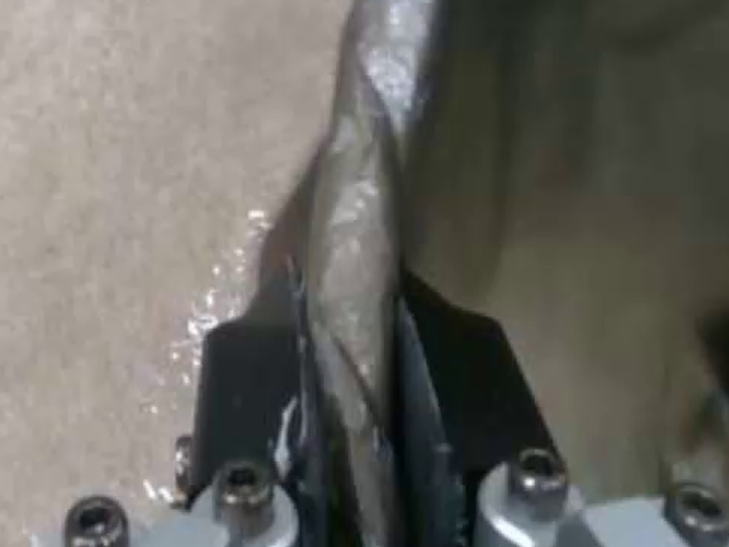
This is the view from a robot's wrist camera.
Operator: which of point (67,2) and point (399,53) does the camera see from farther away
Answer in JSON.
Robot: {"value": "point (67,2)"}
